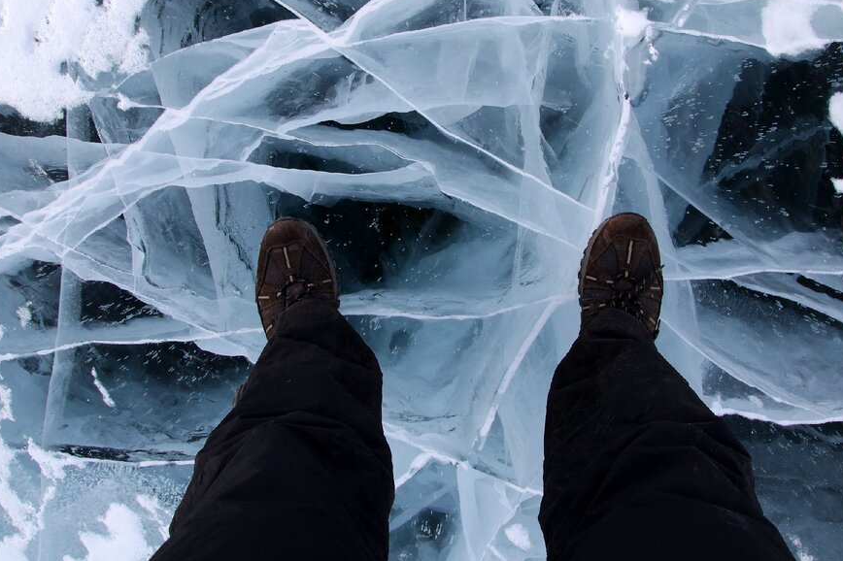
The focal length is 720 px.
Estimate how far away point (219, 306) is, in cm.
105.5
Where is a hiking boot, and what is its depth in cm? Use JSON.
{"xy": [292, 271], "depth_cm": 98.9}
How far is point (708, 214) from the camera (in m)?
1.019
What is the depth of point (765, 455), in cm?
103.7
